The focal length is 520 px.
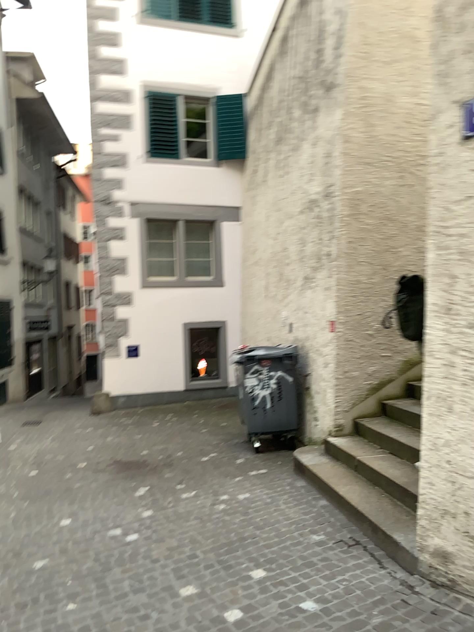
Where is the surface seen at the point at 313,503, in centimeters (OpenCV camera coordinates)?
(66, 165, 458)

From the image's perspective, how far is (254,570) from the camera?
3.48 meters

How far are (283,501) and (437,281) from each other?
256 cm

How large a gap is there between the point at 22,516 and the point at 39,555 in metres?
1.02

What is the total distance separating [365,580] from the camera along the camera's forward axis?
3223 millimetres

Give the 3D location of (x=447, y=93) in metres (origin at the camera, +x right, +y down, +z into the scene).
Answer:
(1.24, -1.31, 3.11)

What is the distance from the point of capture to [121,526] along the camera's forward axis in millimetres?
4465

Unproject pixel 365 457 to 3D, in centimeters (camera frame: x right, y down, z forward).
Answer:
(119, 133, 489)

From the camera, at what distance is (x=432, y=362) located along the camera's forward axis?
10.3 feet

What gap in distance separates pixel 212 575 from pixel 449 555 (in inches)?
59.1

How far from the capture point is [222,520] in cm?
436

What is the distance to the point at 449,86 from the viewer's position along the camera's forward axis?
122 inches

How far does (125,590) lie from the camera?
342 centimetres

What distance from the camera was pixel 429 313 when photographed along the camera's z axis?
314cm

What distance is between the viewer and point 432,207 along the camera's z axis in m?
3.14
